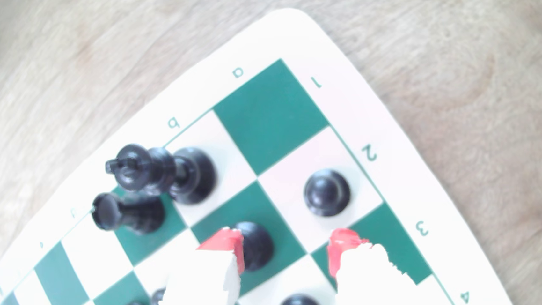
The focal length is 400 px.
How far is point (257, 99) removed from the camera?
167 mm

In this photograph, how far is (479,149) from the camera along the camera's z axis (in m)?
0.145

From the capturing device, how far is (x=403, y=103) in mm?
154

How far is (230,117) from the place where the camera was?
16.8 cm

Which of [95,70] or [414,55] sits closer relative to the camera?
[414,55]

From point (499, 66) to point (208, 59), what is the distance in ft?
0.438

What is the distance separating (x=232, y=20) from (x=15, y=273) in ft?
0.674

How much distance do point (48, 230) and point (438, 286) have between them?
0.654 feet

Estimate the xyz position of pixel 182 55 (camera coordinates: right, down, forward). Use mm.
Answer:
(-43, -47, 179)

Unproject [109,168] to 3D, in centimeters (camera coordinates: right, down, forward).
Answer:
(-4.8, 0.5, 10.8)

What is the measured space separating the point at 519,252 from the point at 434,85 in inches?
3.28

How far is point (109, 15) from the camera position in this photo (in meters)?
0.194

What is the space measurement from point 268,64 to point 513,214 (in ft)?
0.414

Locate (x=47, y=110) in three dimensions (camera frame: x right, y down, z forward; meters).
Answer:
(-0.134, -0.026, 0.195)

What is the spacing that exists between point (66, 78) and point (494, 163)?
22.5 cm

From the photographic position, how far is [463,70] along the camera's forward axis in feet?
0.493

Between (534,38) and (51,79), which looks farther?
(51,79)

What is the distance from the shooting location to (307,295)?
151 millimetres

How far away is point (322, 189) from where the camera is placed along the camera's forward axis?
145 millimetres

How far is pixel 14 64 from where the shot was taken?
0.212 meters

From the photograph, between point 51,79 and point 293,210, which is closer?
point 293,210
